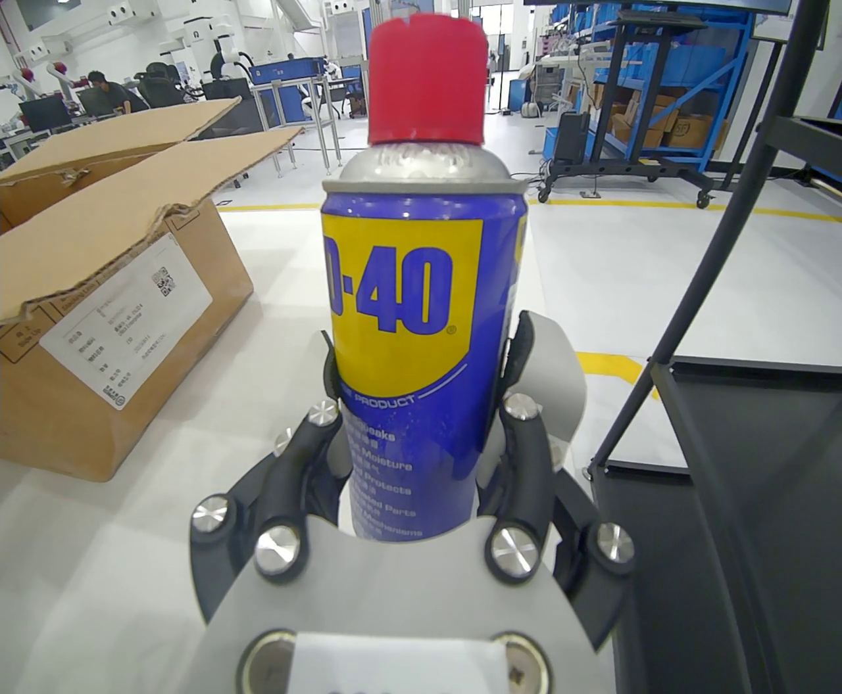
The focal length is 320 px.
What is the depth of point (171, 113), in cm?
32.4
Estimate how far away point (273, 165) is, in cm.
343.9
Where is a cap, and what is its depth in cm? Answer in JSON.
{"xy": [428, 61], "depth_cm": 6.8}
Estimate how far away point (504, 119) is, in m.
4.086
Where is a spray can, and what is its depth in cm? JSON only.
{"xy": [425, 215], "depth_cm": 7.0}
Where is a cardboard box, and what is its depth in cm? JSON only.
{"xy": [127, 278], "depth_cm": 22.0}
